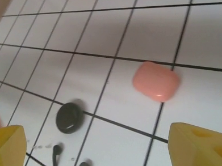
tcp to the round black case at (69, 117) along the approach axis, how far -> 19.9 centimeters.
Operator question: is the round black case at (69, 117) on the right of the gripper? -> No.
